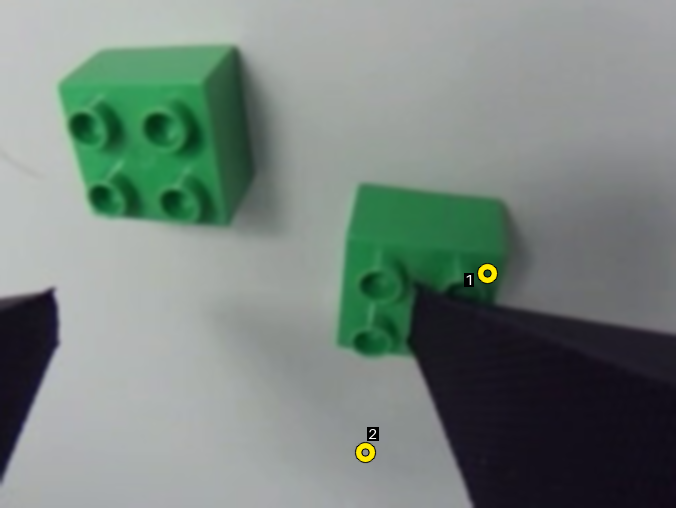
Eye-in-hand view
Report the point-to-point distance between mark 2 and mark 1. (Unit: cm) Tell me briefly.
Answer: As the crow flies, mark 2 to mark 1 is 10.1 centimetres.
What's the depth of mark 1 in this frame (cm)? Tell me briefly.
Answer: Seen from the camera, mark 1 lies at a depth of 11.5 centimetres.
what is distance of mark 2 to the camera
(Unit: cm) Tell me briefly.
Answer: The z-distance from the camera to mark 2 is 19.4 centimetres.
